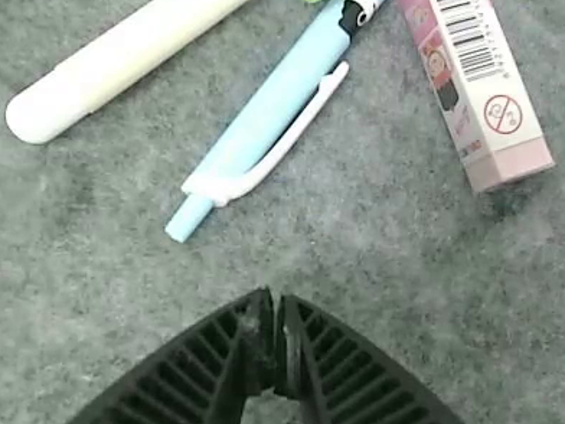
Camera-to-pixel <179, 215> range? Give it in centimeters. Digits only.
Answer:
14.9
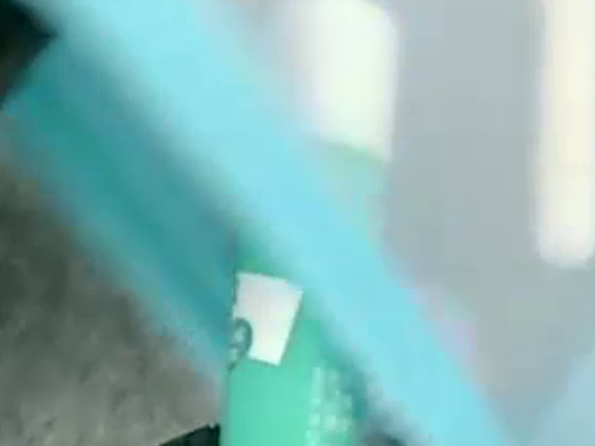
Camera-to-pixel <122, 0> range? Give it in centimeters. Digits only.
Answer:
10.7
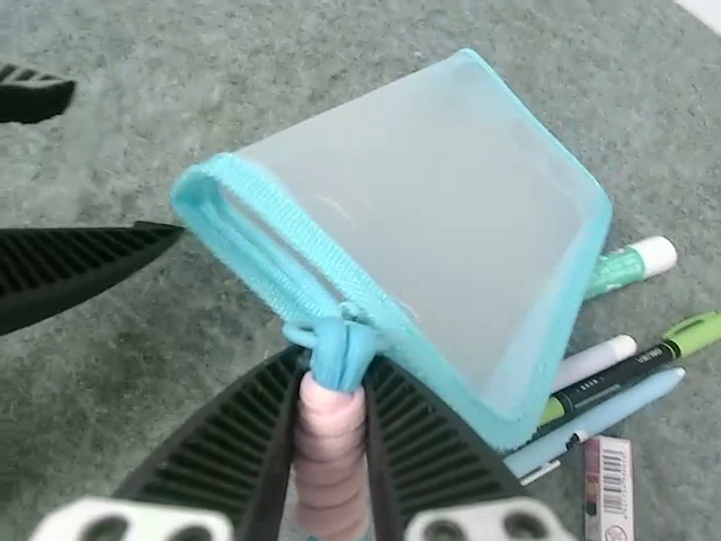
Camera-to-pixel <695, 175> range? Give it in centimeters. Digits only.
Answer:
31.9
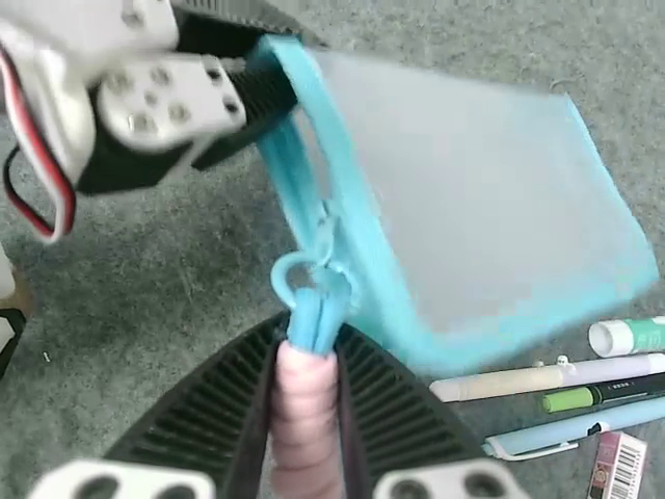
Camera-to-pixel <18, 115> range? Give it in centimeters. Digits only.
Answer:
10.6
